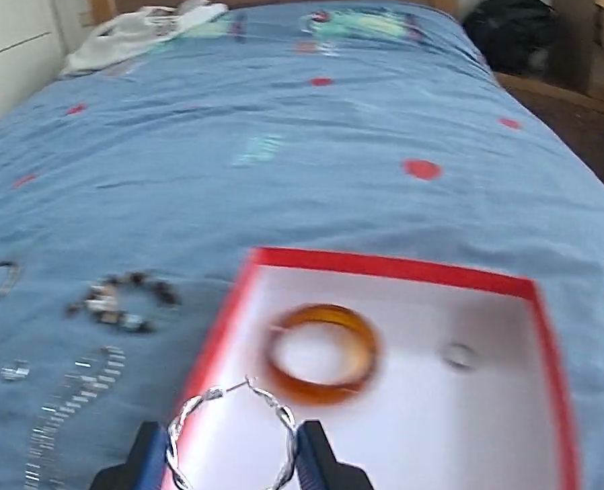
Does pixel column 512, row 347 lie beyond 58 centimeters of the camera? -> no
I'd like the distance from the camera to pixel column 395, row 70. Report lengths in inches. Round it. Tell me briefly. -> The camera is separated from pixel column 395, row 70 by 34 inches.
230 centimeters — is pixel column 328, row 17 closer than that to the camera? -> yes
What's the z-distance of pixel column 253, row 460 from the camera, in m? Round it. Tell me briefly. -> From the viewpoint of this photo, pixel column 253, row 460 is 0.20 meters away.
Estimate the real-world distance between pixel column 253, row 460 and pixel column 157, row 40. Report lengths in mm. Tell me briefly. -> A string stretched from pixel column 253, row 460 to pixel column 157, row 40 would measure 1387 millimeters.
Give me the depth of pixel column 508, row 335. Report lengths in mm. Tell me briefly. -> Measured from the camera, pixel column 508, row 335 is 265 millimeters away.
